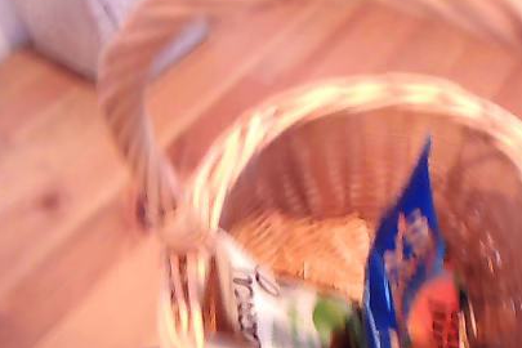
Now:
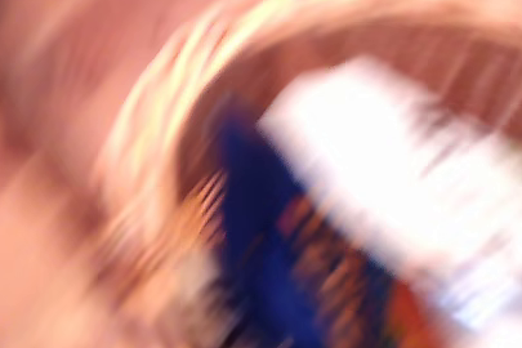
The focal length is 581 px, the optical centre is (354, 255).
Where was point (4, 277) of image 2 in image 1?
[128, 309]
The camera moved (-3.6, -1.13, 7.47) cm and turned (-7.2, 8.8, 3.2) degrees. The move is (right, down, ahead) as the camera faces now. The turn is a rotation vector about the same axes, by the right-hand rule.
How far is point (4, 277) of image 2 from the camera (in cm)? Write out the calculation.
Same point in image 1: (128, 309)
Lens distortion: small
Without the rotation = (128, 309) rotated by (7.2, -8.8, -3.2) degrees = (21, 253)
Disparity in y = 253 - 277 = -24 px
Pixels from centre = 253 - 255 = -2 px
Depth = (focal length * move down - pixels from centre * move ahead) / disparity = (581 * (-1.13) - (-2) * 7.47) / (-24) = (-656.53 - (-14.94)) / (-24) = -641.59 / (-24) = 26.7 cm
